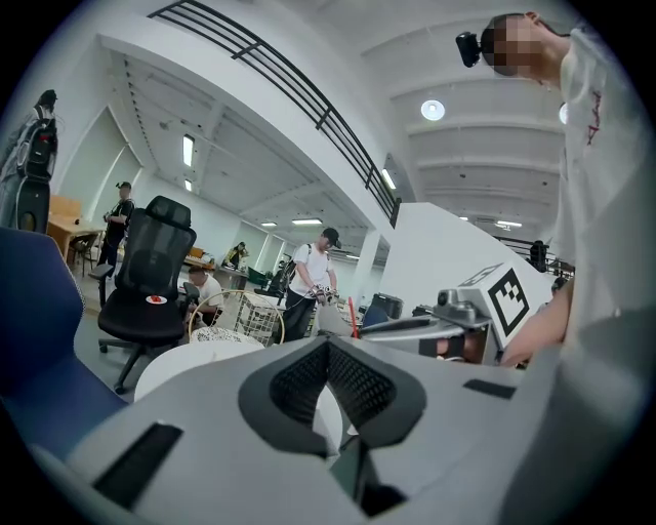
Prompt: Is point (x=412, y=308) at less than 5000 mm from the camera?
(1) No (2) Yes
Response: (2)

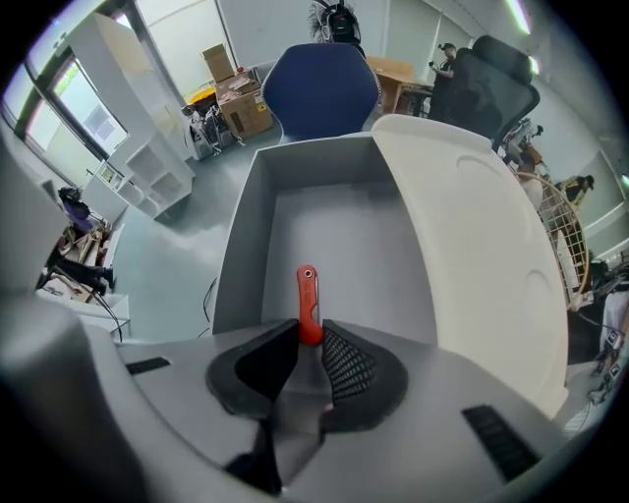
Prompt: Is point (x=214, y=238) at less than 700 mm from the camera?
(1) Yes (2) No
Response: (2)

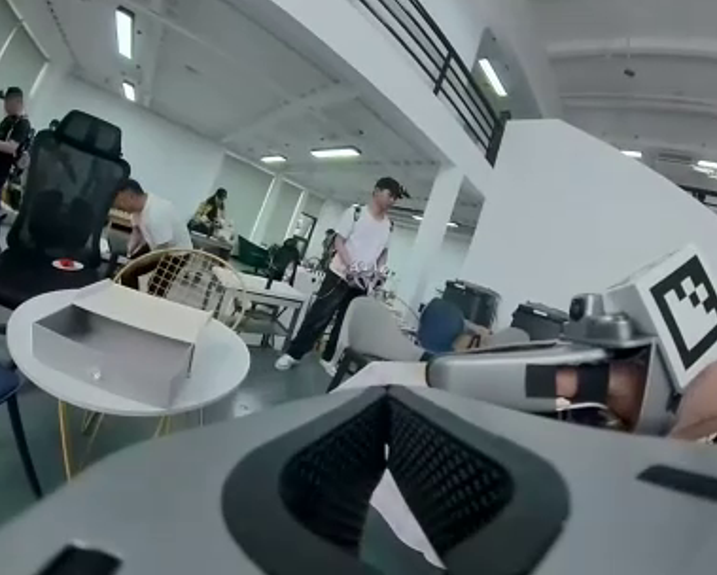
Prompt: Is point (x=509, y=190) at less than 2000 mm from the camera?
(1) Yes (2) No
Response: (2)

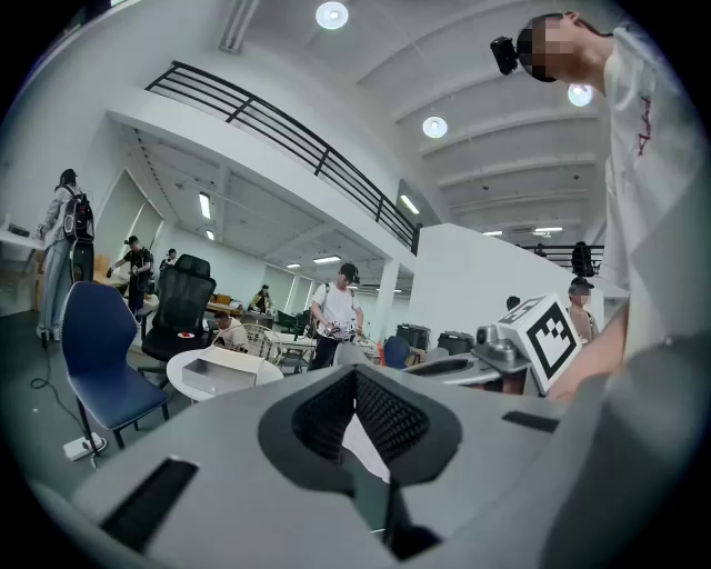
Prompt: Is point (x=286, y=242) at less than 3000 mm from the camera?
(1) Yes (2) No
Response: (2)

